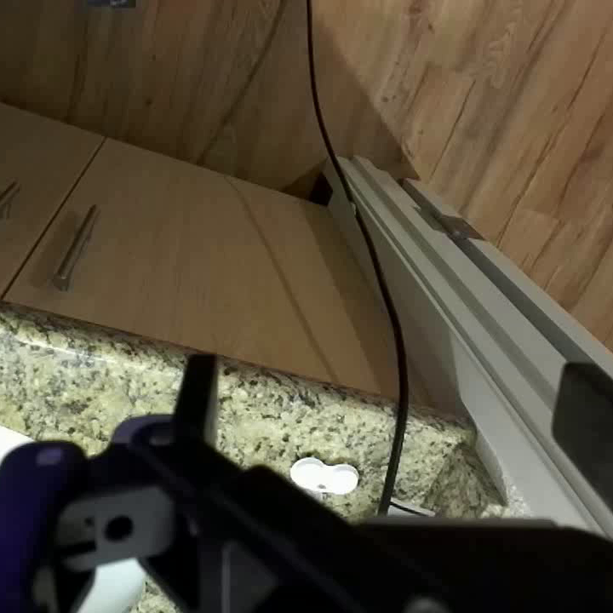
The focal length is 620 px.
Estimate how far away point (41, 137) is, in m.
1.03
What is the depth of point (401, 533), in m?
0.09
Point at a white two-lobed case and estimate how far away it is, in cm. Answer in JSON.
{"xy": [324, 477], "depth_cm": 57.3}
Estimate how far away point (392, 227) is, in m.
0.91
